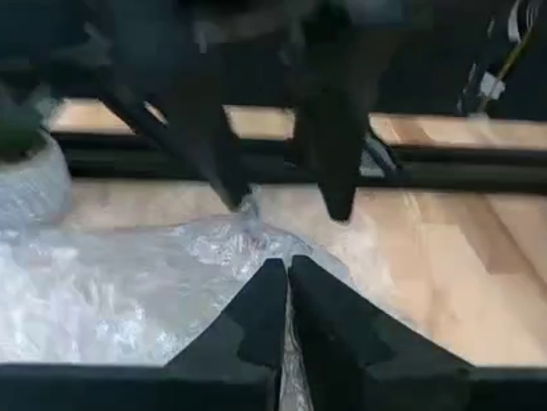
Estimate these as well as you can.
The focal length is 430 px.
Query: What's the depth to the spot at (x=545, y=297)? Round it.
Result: About 15 in from the camera.
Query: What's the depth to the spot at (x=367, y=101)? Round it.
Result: About 7 in from the camera.
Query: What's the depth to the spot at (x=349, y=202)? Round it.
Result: About 8 in from the camera.
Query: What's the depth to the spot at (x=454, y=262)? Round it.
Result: About 16 in from the camera.
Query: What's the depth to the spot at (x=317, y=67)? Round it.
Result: About 7 in from the camera.
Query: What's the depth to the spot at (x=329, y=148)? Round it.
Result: About 7 in from the camera.
